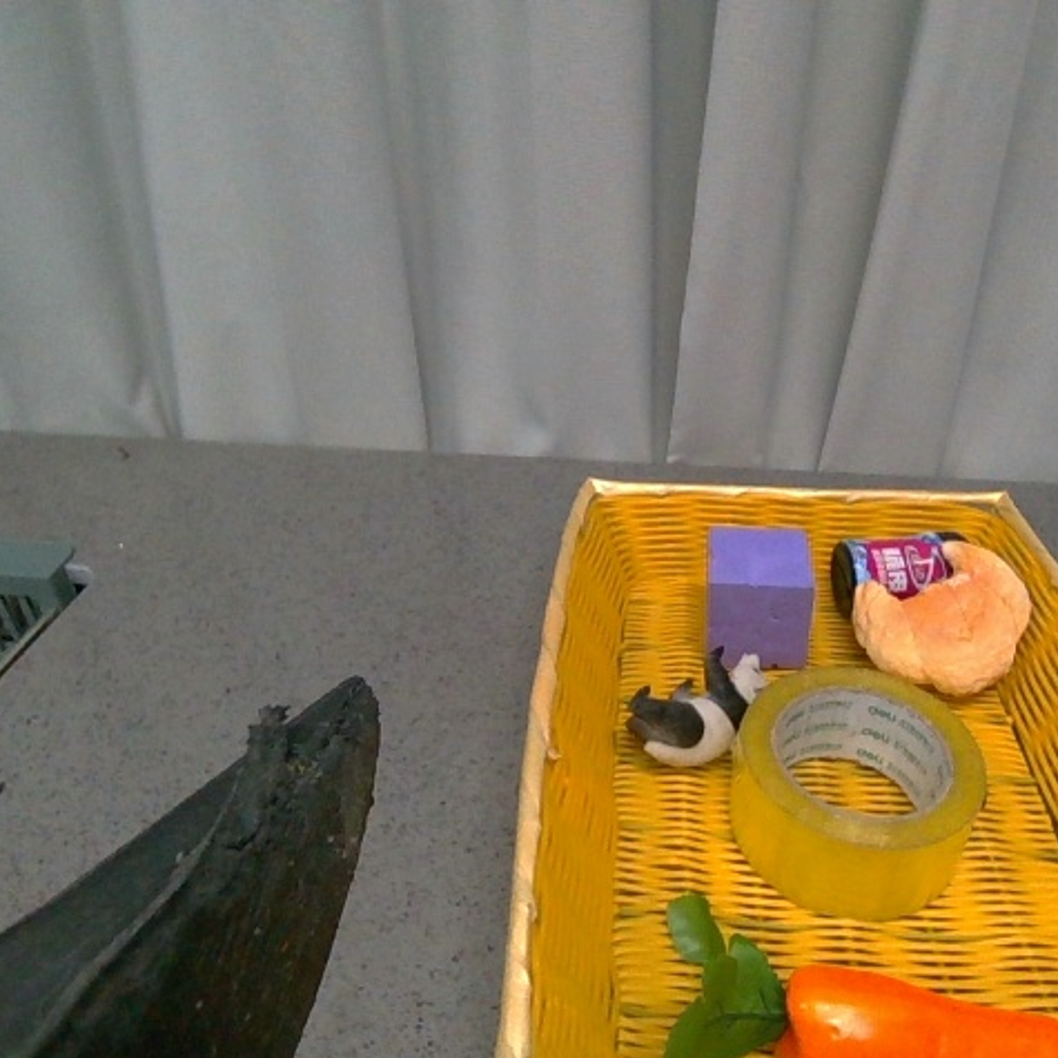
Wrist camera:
Query: Could a parallel gripper set to 60 mm close around the tape? (yes/no)
Result: No
Query: Tell me the distance from the camera to the tape.
Result: It's roughly 360 mm from the lens.
